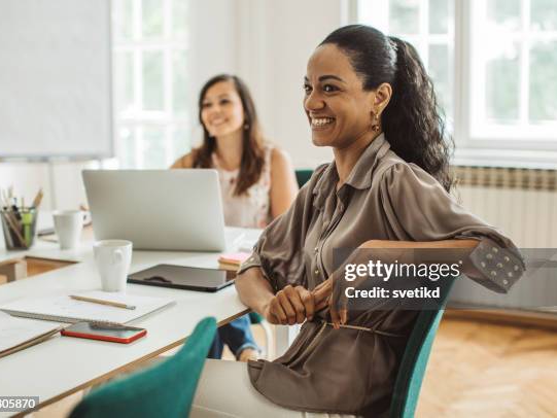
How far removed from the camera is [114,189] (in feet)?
6.82

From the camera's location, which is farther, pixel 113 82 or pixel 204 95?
pixel 113 82

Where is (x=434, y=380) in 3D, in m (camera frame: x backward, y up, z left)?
(-3.04, -0.69, -0.63)

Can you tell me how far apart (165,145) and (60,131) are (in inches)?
33.9

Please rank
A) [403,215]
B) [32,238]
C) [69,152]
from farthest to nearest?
[69,152], [32,238], [403,215]

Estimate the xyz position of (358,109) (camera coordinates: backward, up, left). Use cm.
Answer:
(-158, 21, -17)

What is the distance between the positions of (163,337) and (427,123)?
706mm

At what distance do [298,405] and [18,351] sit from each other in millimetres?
513

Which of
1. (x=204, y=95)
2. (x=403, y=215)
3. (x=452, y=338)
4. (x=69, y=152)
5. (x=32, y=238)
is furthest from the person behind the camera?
(x=69, y=152)

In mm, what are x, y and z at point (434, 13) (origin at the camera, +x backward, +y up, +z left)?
(-3960, 1018, -817)

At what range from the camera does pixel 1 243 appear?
7.49 feet

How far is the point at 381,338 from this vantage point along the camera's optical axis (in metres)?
1.45

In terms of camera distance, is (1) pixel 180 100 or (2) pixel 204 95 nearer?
(2) pixel 204 95

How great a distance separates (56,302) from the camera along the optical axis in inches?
62.2

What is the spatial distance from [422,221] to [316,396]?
38 cm

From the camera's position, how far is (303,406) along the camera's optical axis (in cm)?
142

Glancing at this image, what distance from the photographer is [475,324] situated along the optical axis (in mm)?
3781

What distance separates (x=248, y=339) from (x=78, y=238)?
0.82m

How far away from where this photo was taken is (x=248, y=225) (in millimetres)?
2847

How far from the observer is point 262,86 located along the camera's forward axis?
4.12 meters

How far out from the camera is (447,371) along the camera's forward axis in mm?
3147

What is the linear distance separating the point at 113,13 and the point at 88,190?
308 centimetres

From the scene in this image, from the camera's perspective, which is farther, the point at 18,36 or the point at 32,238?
the point at 18,36
